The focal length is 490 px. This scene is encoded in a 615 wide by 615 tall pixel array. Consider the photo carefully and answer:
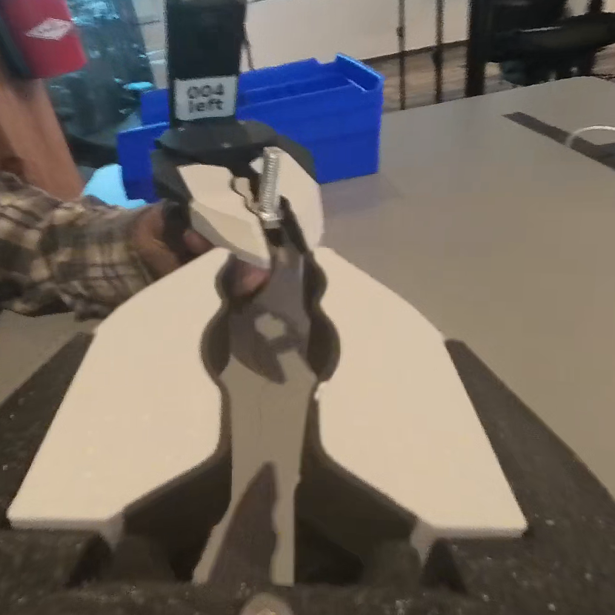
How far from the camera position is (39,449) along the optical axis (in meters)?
0.069

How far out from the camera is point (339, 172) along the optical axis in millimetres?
551

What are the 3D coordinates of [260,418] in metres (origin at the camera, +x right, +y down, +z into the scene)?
(-0.030, 0.063, 0.284)

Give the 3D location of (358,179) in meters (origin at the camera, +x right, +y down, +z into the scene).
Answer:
(0.053, -0.148, 0.556)

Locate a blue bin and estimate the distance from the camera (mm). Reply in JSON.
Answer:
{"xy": [318, 117], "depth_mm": 502}

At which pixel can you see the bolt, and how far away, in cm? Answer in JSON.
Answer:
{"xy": [269, 183], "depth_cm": 22.5}

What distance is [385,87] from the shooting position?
398.3cm

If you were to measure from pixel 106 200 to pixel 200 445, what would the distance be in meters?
0.616

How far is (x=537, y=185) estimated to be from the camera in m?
0.483

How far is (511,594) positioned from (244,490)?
0.203 metres

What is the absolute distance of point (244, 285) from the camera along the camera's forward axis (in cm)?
32.7

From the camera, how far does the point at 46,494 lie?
64 millimetres

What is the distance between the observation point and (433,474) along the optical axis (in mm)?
72

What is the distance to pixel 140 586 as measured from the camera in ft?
0.176
